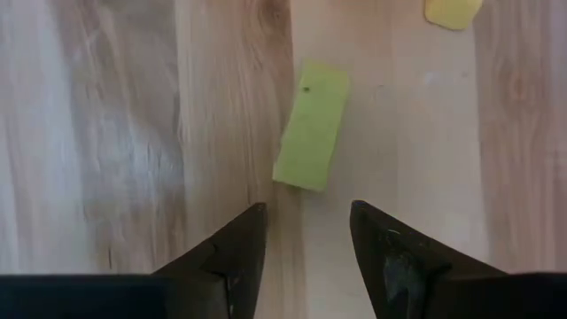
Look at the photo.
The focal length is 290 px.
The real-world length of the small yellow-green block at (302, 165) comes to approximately 2.0 in.
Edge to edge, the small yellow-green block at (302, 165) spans 0.8 in.
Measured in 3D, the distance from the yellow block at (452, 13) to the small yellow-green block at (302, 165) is 3.7 in.
